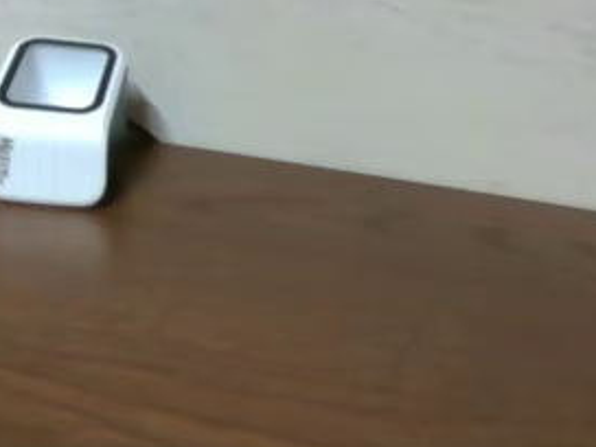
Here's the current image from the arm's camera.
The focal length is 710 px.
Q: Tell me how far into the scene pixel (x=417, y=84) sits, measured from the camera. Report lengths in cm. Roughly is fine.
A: Pixel (x=417, y=84) sits about 58 cm away.
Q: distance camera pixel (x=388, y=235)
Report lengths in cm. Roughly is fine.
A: It's 52 cm away.
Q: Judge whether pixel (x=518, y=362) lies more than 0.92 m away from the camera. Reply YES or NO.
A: NO
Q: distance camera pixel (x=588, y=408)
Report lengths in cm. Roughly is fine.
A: That's 37 cm.
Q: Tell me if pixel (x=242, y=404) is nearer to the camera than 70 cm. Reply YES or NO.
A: YES
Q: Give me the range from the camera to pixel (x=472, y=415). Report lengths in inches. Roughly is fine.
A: It's roughly 14 in from the lens.
